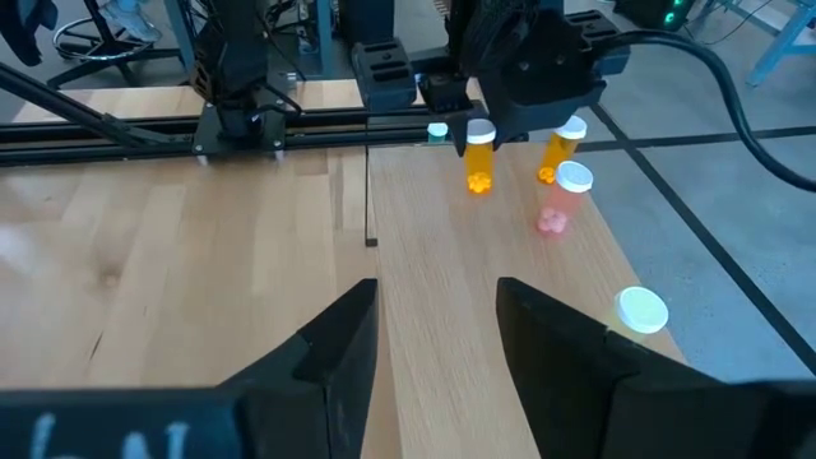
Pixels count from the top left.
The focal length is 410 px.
What's the remaining forward stroke to the round white cap at (641,307)? No need to be exact.
around 9 centimetres
I need to center on the pink bottle at (574,176). Shift left or right?
right
Estimate how much forward motion is left before the fingertips draw level with the pink bottle at (574,176). No need to be exact.
around 19 centimetres
Give the horizontal offset in the image from the fingertips to the round white cap at (641,307). No need to be exact.
right by 12 centimetres
left/right distance from the fingertips to the orange-bodied bottle at (474,170)
No need to be exact.
right by 5 centimetres
The round white cap at (641,307) relative to the end effector axis, up/down, as seen from the wrist camera? No need to be exact.
down by 6 centimetres
